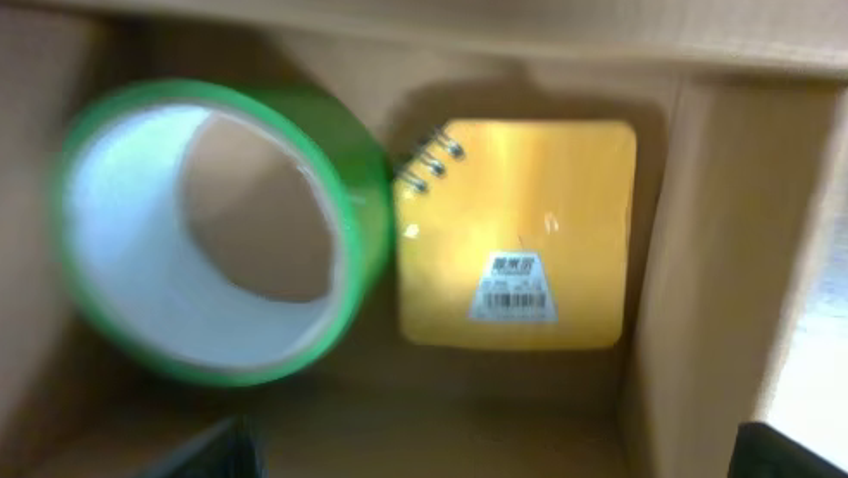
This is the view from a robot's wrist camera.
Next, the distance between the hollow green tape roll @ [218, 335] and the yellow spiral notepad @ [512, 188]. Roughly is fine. ~11 cm.
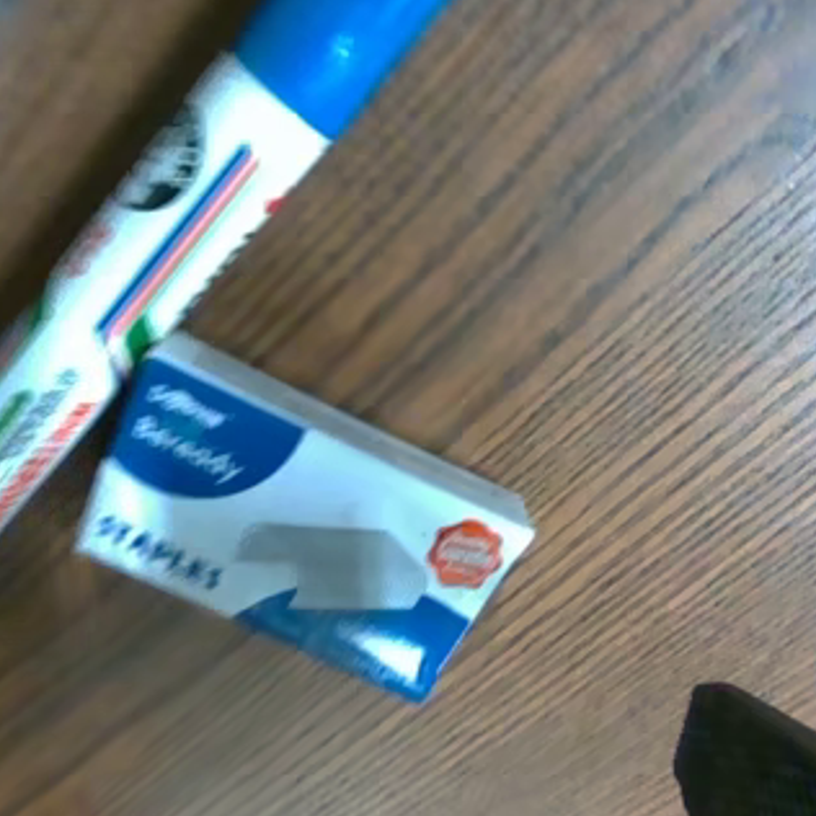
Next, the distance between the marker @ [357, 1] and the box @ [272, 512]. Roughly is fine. ~6 cm.
